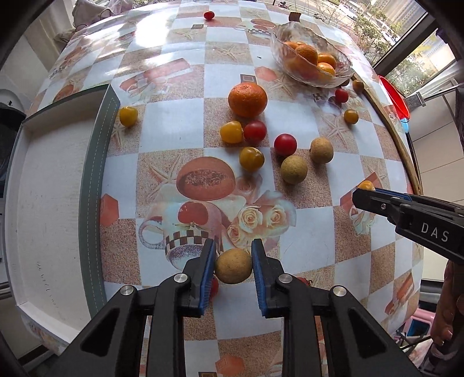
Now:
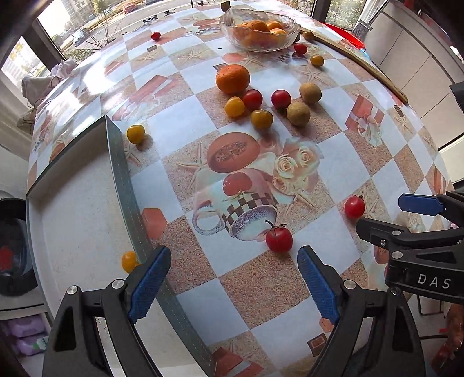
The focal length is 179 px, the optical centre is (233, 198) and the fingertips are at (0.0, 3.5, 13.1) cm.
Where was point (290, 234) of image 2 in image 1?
[218, 284]
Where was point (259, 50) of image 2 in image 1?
[297, 78]
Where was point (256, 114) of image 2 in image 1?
[247, 153]
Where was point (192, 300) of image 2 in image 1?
[114, 291]
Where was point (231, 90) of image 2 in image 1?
[239, 112]
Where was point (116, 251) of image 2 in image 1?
[69, 220]
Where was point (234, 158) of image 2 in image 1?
[204, 187]
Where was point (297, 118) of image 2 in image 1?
[288, 176]
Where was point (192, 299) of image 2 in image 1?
[115, 291]
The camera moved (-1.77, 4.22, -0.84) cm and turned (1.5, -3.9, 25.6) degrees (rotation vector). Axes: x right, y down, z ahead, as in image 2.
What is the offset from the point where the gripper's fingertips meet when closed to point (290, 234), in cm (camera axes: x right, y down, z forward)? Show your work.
Same point in image 1: (218, 284)
Lens distortion: too large to triangulate
Depth ≈ 13.8 cm
Right of the camera ≈ 4.6 cm
Down from the camera ≈ 2.9 cm
From the fingertips = (right, down, depth) − fingertips = (4.6, 2.9, 13.8) − (0.0, 3.5, 13.1) = (4.6, -0.6, 0.7) cm
Would closing now pinch that exact spot? maybe
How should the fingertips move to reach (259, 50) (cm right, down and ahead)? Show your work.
Same point in image 1: (297, 78)
Lens distortion: too large to triangulate
Depth ≈ 19.2 cm
Right of the camera ≈ 3.7 cm
Down from the camera ≈ -21.5 cm
From the fingertips = (right, down, depth) − fingertips = (3.7, -21.5, 19.2) − (0.0, 3.5, 13.1) = (3.7, -25.0, 6.1) cm
Would closing now pinch that exact spot? no
